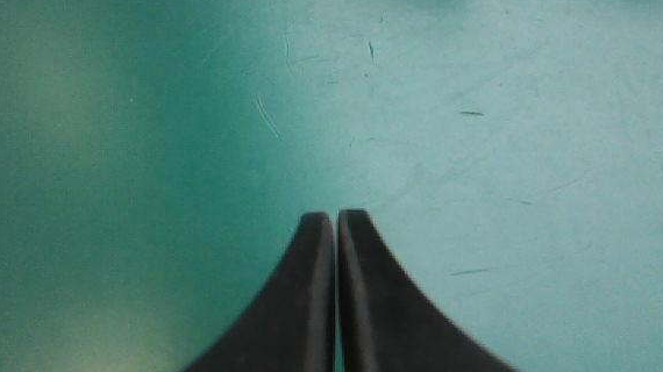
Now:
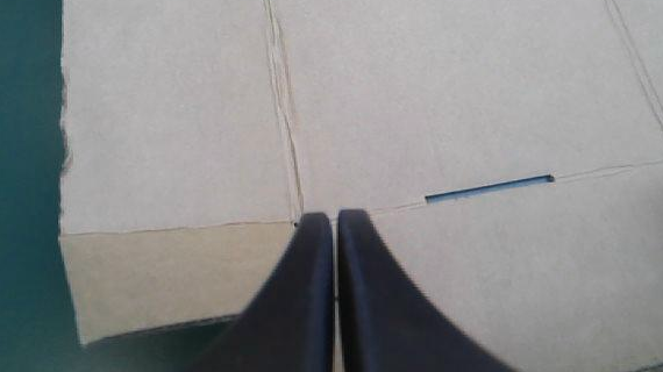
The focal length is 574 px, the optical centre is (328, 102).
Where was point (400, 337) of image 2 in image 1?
on the gripper
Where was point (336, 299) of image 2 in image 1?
on the gripper
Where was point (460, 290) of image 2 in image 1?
[477, 227]
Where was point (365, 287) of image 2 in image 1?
on the gripper
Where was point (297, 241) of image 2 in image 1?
on the gripper
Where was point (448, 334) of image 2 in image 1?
on the gripper
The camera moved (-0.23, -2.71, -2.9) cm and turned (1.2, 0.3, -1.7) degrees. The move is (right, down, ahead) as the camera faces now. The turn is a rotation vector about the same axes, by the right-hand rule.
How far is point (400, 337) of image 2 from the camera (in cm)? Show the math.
Same point in image 1: it moves with the camera, so can't triangulate
Depth by eye ≈ 7.2 cm
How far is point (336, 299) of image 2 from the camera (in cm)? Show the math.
Same point in image 1: it moves with the camera, so can't triangulate
Depth by eye ≈ 10.4 cm
